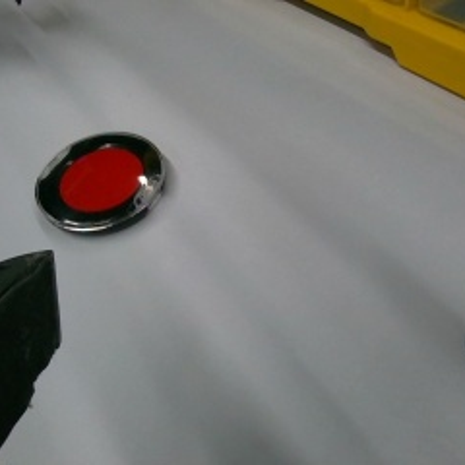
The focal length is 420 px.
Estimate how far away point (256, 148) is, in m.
0.211
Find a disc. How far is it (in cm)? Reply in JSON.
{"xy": [101, 181], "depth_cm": 19.8}
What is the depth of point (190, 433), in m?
0.135
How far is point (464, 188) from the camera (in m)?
0.185
